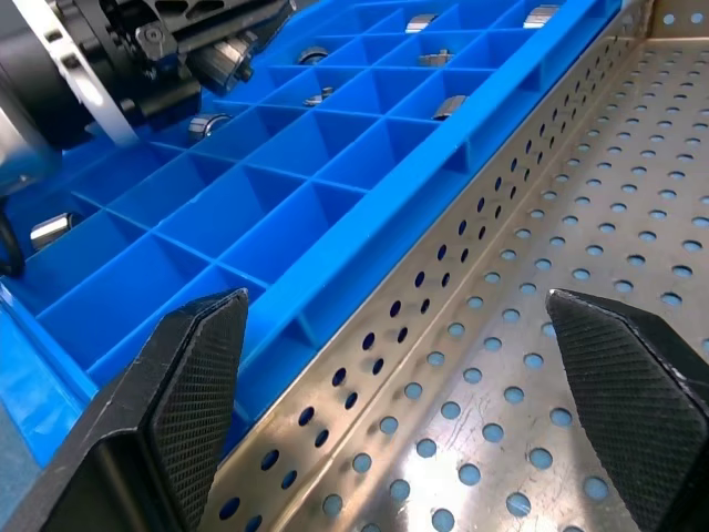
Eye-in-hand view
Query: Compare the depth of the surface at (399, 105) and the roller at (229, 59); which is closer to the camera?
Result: the roller at (229, 59)
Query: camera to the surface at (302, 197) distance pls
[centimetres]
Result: approximately 17.9 centimetres
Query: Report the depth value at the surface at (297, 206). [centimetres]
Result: approximately 17.8 centimetres
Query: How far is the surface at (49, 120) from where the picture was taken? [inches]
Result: approximately 6.6 inches
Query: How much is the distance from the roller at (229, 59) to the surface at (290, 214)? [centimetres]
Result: approximately 6.8 centimetres
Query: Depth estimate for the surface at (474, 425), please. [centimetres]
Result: approximately 13.9 centimetres
